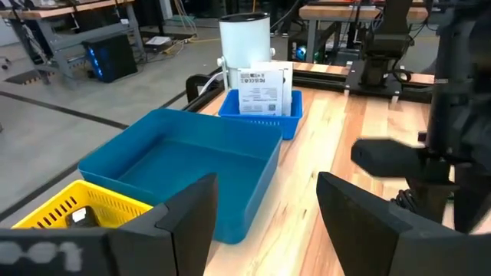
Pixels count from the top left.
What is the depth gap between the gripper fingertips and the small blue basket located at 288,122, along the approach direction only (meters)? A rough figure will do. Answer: 0.33
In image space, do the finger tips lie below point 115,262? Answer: no
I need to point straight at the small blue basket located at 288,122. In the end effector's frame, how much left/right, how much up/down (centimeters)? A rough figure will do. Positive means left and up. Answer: [-6, -7]
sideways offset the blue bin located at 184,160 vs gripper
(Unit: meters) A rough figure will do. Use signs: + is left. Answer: +0.12
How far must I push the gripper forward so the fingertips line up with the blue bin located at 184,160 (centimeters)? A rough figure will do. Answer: 31
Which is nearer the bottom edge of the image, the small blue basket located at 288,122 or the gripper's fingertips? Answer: the gripper's fingertips
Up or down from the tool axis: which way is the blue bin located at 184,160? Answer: down
